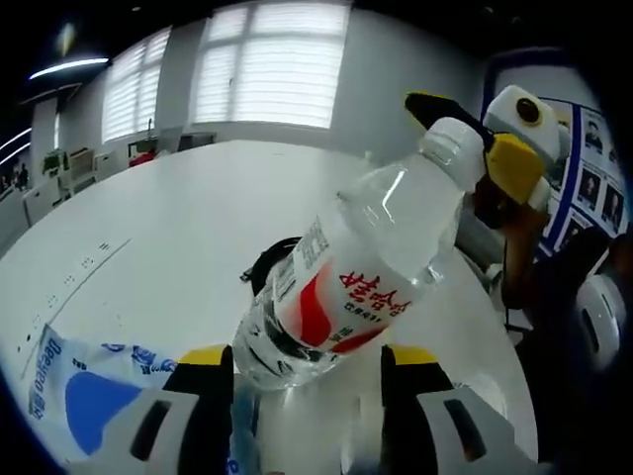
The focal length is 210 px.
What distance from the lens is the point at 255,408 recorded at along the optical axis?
0.107 metres

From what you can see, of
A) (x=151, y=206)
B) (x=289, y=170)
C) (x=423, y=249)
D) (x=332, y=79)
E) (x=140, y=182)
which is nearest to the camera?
(x=423, y=249)

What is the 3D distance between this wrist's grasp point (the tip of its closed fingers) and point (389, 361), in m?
0.056

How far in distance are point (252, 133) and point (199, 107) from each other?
864mm

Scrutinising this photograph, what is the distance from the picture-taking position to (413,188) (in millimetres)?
61

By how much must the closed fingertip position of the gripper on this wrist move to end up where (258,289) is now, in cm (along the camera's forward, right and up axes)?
(6.5, -4.8, 1.4)

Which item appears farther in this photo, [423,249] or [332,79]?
[332,79]

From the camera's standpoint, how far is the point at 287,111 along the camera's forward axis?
1.804m

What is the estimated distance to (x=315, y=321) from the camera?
7.5cm

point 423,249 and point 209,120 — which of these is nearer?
point 423,249

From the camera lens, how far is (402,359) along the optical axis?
3.15 inches

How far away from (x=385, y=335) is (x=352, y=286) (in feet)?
0.457

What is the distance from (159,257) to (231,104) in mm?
2381

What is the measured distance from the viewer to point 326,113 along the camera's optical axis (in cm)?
177.0

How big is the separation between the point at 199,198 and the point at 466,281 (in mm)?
510

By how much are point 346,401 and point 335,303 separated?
10.4 centimetres

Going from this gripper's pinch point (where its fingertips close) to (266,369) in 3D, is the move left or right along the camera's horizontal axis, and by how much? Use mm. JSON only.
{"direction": "left", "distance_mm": 22}

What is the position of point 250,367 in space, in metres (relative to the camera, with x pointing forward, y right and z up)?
(0.102, -0.035, -0.066)

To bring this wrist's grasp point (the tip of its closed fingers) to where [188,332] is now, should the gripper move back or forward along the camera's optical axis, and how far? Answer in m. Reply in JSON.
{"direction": "forward", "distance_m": 0.019}

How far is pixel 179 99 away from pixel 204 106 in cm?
44.3

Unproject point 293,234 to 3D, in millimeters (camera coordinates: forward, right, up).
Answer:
(303, -28, 24)

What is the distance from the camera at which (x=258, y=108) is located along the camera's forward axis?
1.805 meters

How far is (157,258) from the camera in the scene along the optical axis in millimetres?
207

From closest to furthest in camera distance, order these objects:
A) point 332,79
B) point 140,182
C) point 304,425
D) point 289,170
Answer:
point 304,425 → point 140,182 → point 289,170 → point 332,79

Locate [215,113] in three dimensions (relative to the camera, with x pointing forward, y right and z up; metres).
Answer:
(1.853, -1.126, 1.583)

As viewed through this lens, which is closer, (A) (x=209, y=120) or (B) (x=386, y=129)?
(B) (x=386, y=129)

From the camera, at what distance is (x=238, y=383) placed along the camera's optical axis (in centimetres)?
11.9
